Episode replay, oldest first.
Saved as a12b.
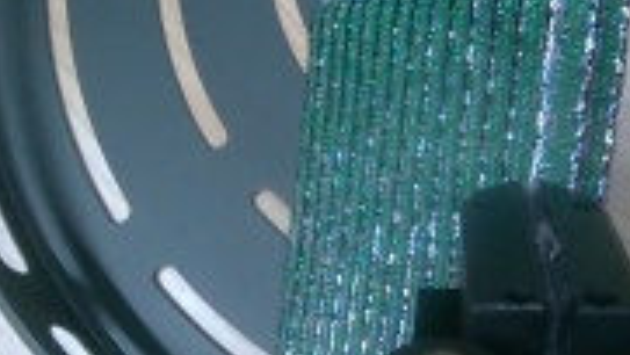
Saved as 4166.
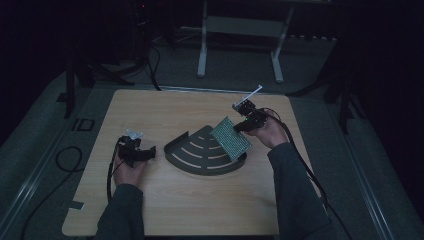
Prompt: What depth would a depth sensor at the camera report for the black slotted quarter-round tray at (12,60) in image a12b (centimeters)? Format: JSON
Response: {"result_cm": 28.7}

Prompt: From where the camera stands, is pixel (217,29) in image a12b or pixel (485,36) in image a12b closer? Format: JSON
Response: {"result": "pixel (485,36) in image a12b"}

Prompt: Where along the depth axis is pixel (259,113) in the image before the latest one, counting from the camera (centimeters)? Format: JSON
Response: {"result_cm": 26.4}

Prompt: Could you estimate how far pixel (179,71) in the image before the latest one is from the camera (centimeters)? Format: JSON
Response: {"result_cm": 27.3}

